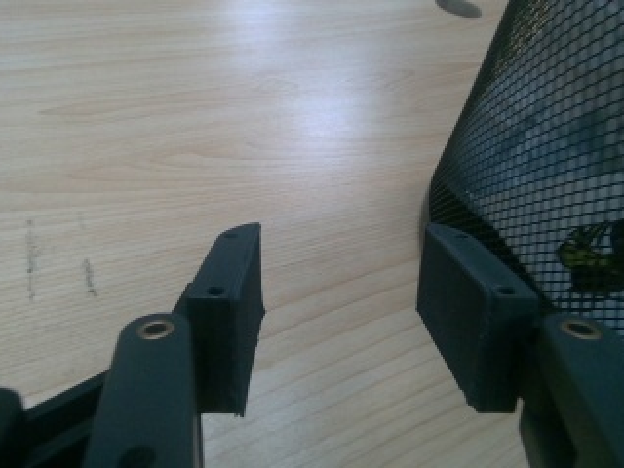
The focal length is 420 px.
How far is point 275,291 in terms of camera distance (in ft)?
0.593

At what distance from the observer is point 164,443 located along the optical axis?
1.85 inches

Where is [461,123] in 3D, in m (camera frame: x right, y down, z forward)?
(0.070, -0.052, 0.201)

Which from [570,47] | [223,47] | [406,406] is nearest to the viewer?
[570,47]

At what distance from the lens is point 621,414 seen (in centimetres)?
5.2

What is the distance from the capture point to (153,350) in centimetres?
6.4

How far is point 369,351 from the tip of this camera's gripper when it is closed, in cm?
7.4

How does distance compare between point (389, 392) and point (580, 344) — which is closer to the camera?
point (580, 344)

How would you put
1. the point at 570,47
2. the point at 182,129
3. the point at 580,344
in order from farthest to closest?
the point at 182,129 → the point at 570,47 → the point at 580,344

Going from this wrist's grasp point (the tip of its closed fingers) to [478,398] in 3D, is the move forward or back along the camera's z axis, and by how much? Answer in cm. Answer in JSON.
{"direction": "back", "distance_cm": 3.3}

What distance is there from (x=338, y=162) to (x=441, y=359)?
0.120 meters

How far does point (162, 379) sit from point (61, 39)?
0.978 feet

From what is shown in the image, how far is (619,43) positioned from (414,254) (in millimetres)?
114

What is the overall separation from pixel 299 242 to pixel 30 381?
11.8cm

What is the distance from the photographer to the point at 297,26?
34.5 cm

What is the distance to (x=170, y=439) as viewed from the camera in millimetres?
48

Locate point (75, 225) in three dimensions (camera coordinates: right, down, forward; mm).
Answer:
(-105, -4, 183)

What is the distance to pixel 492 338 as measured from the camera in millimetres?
76

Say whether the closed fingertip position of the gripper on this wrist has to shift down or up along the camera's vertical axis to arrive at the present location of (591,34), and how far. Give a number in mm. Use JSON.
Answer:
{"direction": "up", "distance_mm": 68}

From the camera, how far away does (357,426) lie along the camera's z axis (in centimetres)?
15.2

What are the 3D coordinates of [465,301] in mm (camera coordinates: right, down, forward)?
(30, 13, 84)

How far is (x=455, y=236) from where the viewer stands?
0.327 feet

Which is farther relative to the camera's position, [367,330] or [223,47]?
[223,47]

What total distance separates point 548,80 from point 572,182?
0.036 meters

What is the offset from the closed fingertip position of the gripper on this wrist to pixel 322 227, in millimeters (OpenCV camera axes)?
(-2, -10, 96)

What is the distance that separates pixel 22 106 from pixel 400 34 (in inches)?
11.74

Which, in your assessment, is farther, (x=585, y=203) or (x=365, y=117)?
(x=365, y=117)
